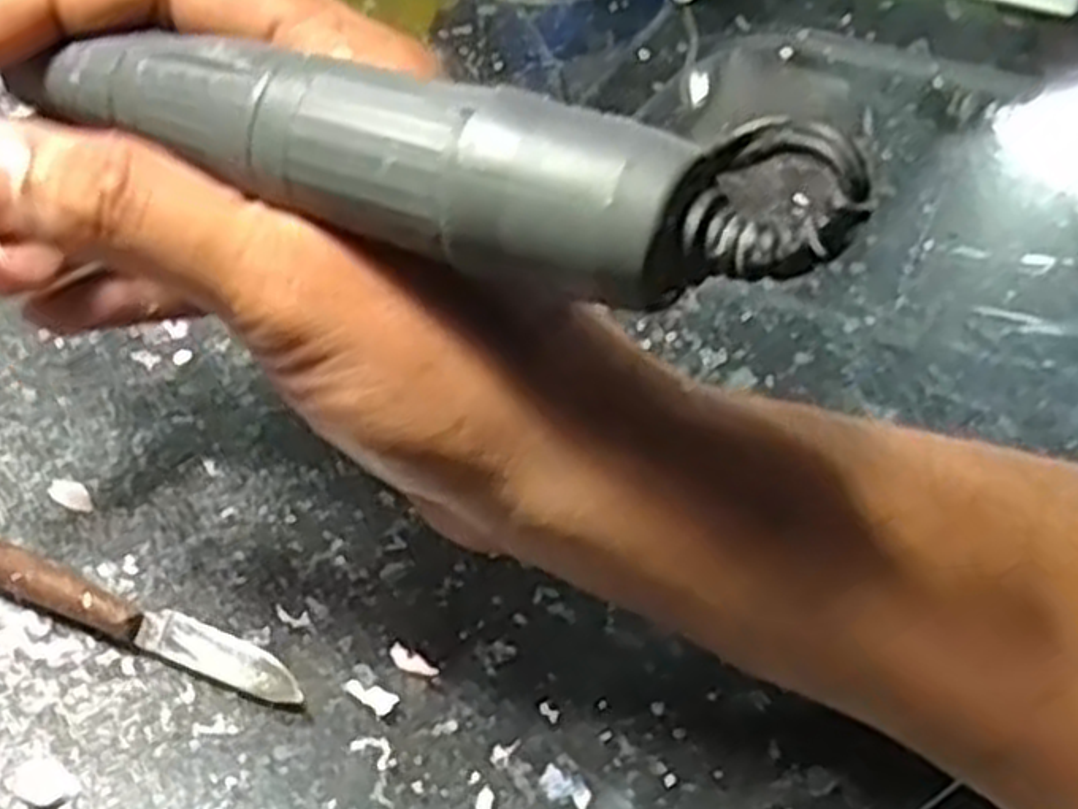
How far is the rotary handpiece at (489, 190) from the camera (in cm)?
19.7
